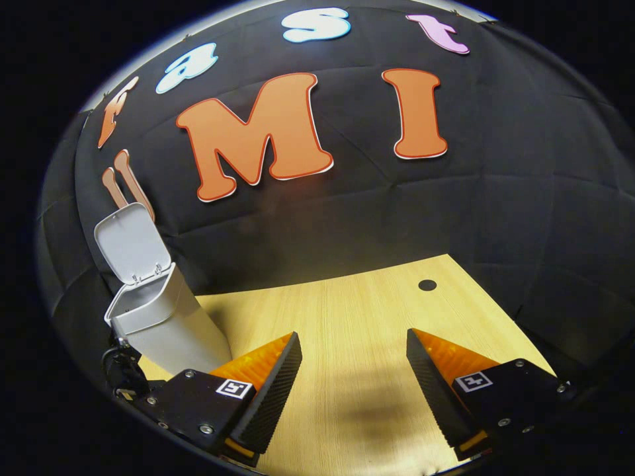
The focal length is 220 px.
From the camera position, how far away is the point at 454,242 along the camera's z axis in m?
0.62

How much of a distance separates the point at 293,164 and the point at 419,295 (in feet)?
1.66

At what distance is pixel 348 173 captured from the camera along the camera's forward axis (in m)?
0.50

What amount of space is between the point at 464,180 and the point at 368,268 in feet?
1.44

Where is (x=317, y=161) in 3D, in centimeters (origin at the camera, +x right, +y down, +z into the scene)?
(-0.3, -20.8, 48.5)

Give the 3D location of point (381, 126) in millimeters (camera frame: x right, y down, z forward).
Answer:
(146, -308, 435)

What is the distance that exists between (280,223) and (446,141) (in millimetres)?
524

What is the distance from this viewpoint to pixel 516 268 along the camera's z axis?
596mm

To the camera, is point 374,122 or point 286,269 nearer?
point 374,122

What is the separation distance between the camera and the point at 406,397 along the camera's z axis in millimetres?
256

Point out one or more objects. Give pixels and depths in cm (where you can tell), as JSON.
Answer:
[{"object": "wooden desktop", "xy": [350, 318], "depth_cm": 50.6}, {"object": "bin", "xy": [162, 320]}]

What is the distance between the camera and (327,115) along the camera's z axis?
423 mm

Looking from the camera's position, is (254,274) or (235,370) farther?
(254,274)

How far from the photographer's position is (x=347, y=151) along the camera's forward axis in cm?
47.3

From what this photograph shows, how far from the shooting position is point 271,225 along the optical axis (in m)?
0.57

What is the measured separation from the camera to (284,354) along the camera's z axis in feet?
0.37

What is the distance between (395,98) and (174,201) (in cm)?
66.9
